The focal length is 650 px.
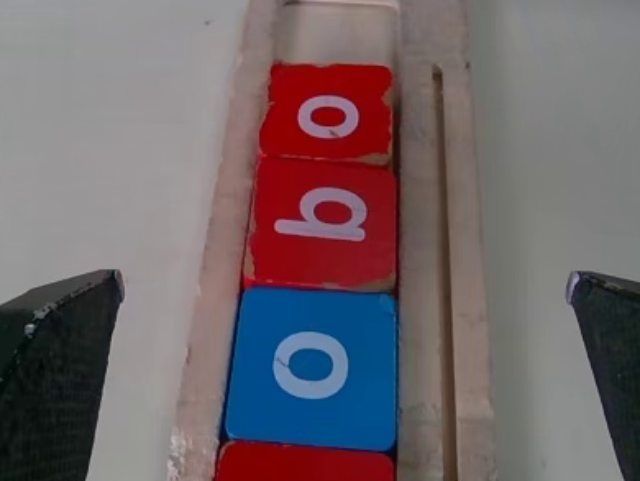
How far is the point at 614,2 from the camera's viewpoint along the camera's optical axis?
19.7 centimetres

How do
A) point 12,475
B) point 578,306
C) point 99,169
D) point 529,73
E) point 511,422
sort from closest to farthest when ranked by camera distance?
point 12,475
point 578,306
point 511,422
point 99,169
point 529,73

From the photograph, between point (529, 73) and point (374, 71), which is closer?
point (374, 71)

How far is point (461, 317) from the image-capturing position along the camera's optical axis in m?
0.132

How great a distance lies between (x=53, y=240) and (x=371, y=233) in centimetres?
7.2

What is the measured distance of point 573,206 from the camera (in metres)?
0.159

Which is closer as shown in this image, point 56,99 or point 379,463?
point 379,463

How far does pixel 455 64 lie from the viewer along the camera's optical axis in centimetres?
17.0

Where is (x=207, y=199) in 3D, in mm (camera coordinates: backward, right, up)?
(-153, -27, 10)

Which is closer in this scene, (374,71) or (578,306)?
(578,306)

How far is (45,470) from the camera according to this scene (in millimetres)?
71

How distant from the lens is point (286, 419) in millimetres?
114

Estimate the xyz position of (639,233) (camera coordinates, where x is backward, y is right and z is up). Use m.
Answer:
(-0.156, 0.075, 0.002)

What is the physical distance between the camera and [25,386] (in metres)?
0.067

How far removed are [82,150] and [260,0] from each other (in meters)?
0.065

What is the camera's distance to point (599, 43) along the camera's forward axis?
18.8cm

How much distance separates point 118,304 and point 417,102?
3.65 inches

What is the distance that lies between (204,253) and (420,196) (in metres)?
0.050

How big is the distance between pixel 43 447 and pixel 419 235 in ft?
0.300

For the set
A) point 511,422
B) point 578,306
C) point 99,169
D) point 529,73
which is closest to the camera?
point 578,306

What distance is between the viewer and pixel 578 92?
178 mm

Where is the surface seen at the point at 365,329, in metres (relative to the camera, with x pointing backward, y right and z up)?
(-0.124, 0.008, -0.017)

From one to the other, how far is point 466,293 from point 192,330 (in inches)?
2.22
